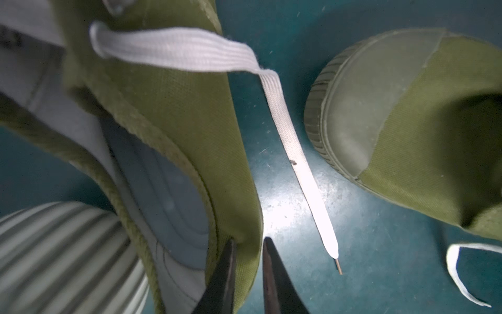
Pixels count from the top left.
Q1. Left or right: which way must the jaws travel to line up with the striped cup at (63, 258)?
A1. I'd say left.

